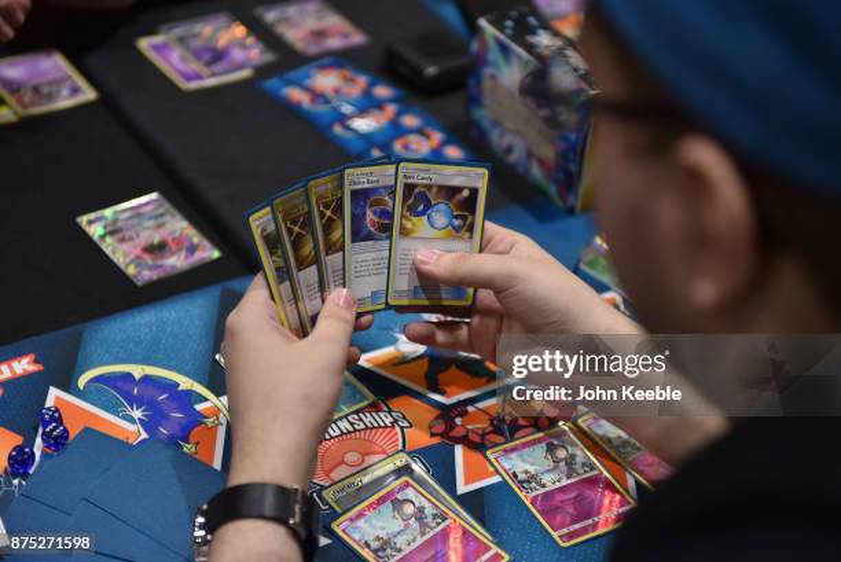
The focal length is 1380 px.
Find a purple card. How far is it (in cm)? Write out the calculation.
Pixel: (562, 485)
Edge pixels: (506, 444), (614, 526)
Size in the image = √((614 - 506)² + (526 - 444)²) = 136 px
Real size ≈ 9.6 cm
Depth = focal length · real size / size in the image = 1380 · 9.6 / 136 = 97.4 cm
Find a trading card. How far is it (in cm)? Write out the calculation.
Pixel: (385, 478)
Edge pixels: (324, 489), (487, 532)
Size in the image = √((487 - 324)² + (532 - 489)²) = 169 px
Real size ≈ 11.7 cm
Depth = focal length · real size / size in the image = 1380 · 11.7 / 169 = 95.5 cm
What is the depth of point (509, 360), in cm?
104.3
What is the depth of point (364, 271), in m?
1.01
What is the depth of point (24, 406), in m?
1.00
